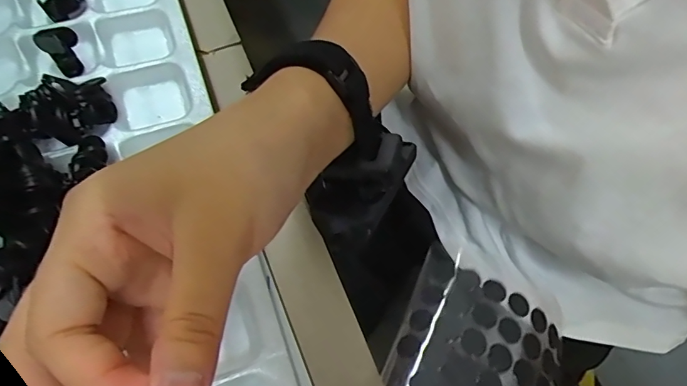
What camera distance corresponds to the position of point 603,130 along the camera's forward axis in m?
0.174

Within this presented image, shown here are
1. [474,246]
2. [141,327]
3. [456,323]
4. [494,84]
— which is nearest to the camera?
[141,327]

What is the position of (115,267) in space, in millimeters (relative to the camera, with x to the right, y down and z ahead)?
(-65, 21, 130)

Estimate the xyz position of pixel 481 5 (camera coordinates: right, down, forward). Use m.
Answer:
(0.057, -0.077, 0.189)

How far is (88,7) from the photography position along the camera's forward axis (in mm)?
275

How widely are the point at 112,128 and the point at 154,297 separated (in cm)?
11.9

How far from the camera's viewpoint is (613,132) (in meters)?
0.170

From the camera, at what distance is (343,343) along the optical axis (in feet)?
0.739

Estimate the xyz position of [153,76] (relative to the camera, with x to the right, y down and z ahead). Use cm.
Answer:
(-10.9, -6.7, 26.4)

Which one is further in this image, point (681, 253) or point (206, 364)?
point (681, 253)

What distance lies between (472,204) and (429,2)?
0.433ft

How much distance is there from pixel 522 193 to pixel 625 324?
156 mm

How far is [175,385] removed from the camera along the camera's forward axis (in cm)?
11.5

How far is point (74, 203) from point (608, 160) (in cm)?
18.6

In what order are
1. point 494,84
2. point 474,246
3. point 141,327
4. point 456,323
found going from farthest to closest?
point 474,246 → point 494,84 → point 456,323 → point 141,327

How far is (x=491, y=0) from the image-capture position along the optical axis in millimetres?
183

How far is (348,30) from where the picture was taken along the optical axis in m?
0.265

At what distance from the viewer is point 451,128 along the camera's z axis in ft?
0.881

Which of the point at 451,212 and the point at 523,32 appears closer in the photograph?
the point at 523,32

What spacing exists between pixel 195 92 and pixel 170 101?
0.069 ft

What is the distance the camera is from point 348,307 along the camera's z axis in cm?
22.9

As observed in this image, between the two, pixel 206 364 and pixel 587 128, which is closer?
pixel 206 364

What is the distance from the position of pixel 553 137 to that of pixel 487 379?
0.102m
